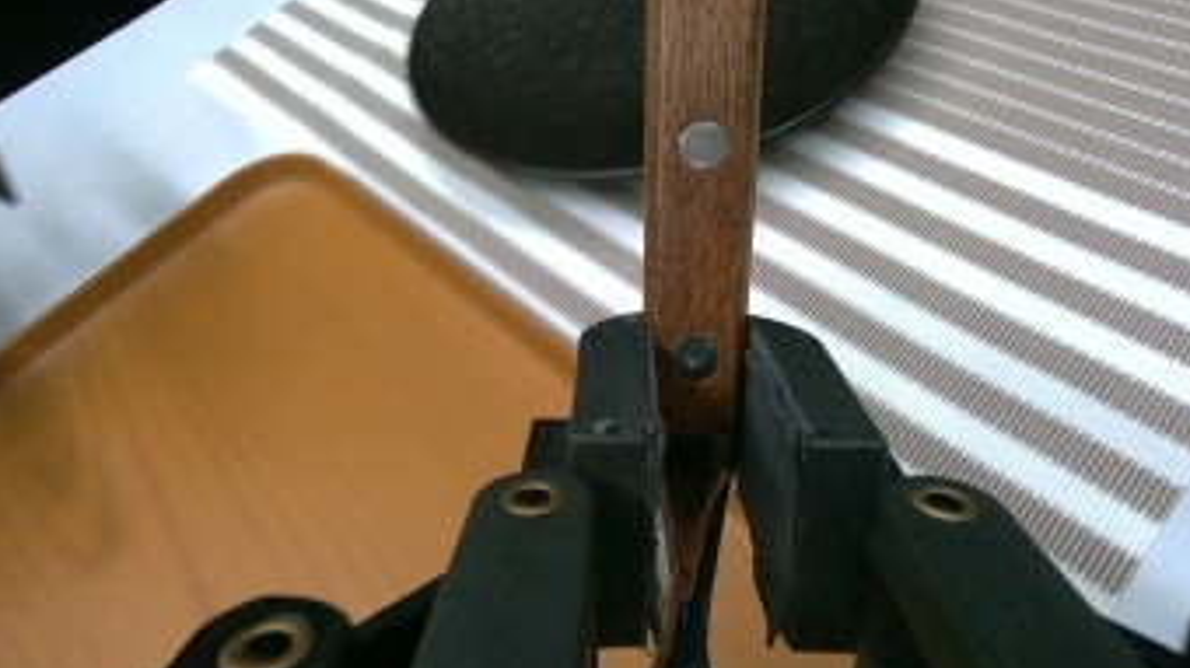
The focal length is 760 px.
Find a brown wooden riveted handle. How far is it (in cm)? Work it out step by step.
Pixel: (705, 330)
Edge pixels: (645, 166), (753, 168)
Size in the image = √((753 − 645)² + (168 − 166)²) = 108 px
True size ≈ 1.2 cm
Depth = focal length × true size / size in the image = 760 × 1.2 / 108 = 8.4 cm
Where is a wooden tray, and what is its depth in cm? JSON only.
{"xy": [229, 435], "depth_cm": 25.4}
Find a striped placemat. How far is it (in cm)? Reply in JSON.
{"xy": [1055, 215], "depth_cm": 23.3}
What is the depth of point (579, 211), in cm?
27.9
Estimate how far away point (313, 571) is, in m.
0.219
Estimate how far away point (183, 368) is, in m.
0.276
